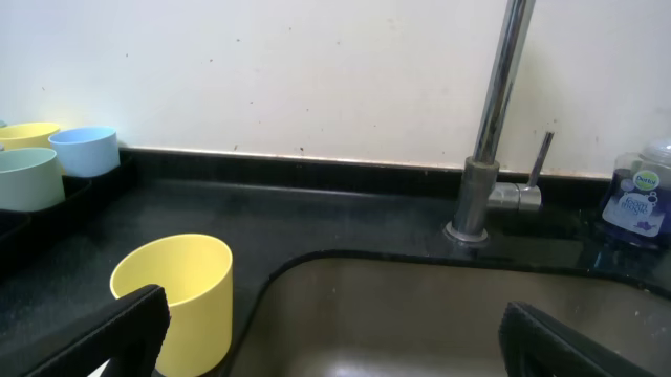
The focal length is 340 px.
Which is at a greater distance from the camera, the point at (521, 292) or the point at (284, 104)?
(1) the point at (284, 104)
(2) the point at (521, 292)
1
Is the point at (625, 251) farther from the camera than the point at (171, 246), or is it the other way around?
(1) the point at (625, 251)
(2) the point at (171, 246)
1
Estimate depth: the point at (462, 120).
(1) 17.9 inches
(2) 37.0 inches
1
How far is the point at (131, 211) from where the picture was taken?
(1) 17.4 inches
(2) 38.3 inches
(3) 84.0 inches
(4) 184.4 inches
1
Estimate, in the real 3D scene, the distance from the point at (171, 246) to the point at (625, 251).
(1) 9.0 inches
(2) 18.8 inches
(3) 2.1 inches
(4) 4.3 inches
2
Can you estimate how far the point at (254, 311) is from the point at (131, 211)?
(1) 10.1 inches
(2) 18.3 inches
1
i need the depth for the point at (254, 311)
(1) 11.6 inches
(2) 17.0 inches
1
